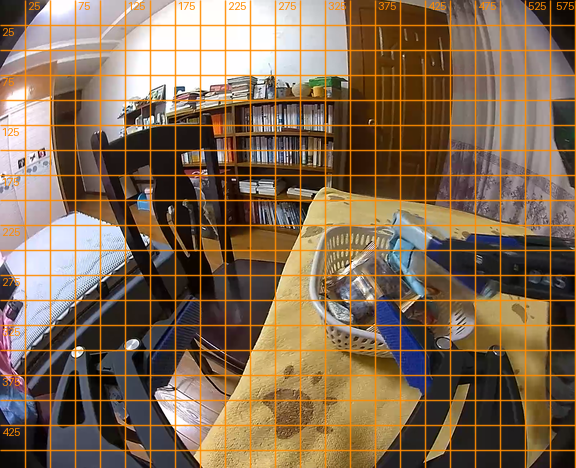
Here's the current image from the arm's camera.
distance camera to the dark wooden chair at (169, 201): 0.55 m
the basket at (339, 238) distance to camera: 0.27 m
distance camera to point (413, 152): 1.46 m
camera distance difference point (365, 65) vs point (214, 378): 0.49 m
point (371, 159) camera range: 1.60 m
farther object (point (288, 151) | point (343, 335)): point (288, 151)
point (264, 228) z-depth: 1.99 m
